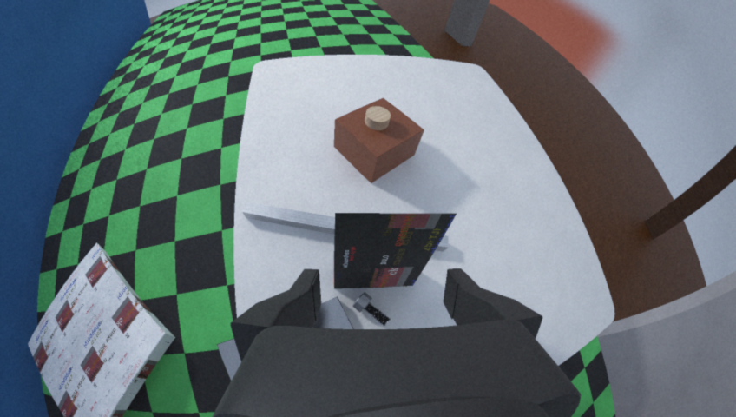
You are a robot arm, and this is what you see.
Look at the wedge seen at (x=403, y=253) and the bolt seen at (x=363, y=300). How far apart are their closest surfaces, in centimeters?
Roughly 0.6 cm
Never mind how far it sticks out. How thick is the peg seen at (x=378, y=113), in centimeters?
Roughly 2.2 cm
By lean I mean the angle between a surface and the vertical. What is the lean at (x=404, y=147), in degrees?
Roughly 1 degree
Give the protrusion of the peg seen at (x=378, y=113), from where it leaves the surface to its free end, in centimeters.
Roughly 1.0 cm
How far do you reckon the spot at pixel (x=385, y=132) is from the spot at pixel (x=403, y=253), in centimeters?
Roughly 11.7 cm
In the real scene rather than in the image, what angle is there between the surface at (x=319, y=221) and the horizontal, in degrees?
Roughly 1 degree
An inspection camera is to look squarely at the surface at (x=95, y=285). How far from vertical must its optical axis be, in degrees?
Roughly 9 degrees
